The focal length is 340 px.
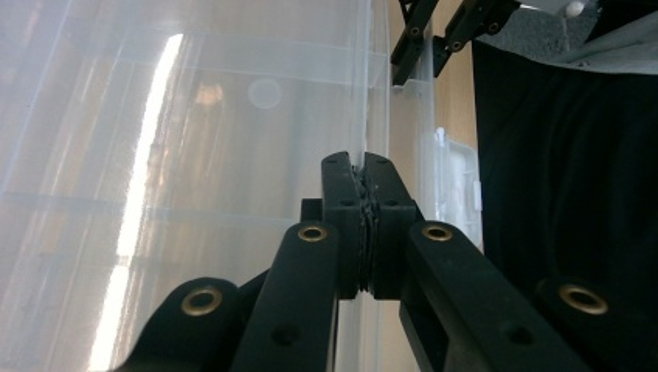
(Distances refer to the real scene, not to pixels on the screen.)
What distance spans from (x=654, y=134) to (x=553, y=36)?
3.688 ft

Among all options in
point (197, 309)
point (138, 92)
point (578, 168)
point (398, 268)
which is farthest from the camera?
point (578, 168)

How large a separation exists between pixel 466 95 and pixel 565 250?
16.5 cm

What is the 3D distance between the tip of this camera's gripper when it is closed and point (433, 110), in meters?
0.11

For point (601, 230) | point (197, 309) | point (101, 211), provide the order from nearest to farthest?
point (197, 309) → point (101, 211) → point (601, 230)

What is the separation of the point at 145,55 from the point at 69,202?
0.11 metres

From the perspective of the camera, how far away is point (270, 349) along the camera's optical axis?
49 millimetres

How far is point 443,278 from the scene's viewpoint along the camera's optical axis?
63 millimetres

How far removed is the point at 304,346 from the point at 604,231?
12.81 inches

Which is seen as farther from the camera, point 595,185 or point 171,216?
point 595,185

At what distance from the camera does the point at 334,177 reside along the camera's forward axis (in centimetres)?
10.2

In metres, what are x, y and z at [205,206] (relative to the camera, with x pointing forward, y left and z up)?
(0.217, 0.080, -0.013)

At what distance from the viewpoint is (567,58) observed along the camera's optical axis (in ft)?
1.33

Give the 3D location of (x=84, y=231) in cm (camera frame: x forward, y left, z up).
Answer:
(20.3, 14.8, -2.8)

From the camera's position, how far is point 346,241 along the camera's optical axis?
0.280ft

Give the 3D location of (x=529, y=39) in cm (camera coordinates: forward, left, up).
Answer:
(115.0, -69.1, 50.6)

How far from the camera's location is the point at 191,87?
23.6 cm

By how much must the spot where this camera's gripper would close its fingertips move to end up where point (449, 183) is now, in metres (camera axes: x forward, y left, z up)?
(0.112, -0.074, -0.003)

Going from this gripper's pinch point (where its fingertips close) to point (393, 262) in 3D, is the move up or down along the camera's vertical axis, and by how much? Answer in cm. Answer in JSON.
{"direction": "down", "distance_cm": 2.4}

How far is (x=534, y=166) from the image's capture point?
0.33m

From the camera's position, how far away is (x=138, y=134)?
22.3 centimetres

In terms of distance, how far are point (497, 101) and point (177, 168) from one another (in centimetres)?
35.6

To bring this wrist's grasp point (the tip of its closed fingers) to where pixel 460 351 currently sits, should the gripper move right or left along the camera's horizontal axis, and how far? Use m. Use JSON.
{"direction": "right", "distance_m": 0.017}

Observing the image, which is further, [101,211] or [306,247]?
[101,211]

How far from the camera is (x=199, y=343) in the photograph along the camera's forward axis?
0.05 meters

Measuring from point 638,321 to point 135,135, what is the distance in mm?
252

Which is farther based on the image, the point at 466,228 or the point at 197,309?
the point at 466,228
